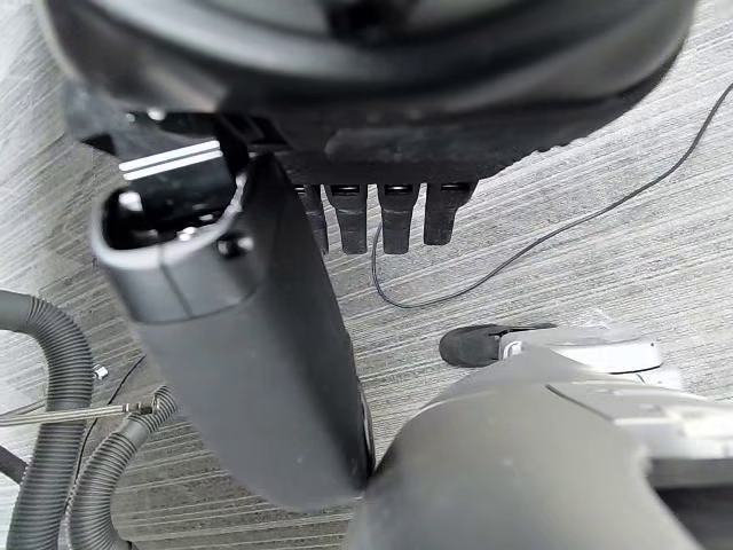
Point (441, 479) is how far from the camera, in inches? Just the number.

2.9

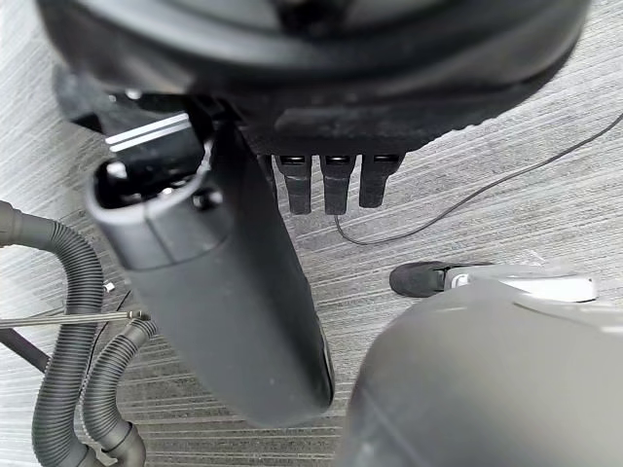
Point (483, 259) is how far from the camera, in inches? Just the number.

21.4

